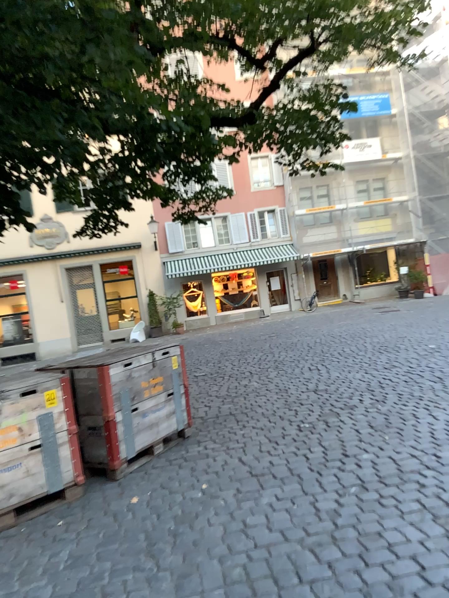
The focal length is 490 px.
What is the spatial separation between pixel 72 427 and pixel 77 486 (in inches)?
17.9

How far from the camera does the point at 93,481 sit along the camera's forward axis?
4.04 meters

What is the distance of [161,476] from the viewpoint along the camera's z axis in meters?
3.95

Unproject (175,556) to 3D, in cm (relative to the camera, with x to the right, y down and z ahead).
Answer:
(-26, 145, 272)

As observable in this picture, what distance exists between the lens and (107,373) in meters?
4.14

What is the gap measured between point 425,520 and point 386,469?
779 mm

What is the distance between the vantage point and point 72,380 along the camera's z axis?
418cm

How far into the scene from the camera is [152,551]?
280 centimetres

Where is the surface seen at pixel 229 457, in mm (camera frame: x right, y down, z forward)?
(48, 1403, 4180)

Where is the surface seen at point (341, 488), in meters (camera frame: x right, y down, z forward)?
(0.80, 1.32, 3.33)

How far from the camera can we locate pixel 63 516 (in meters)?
3.44

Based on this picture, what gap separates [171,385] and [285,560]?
8.53 ft

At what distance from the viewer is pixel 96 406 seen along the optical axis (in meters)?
4.14

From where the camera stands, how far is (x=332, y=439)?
4.30 metres

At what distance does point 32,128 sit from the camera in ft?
13.3

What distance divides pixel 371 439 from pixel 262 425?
1156 millimetres
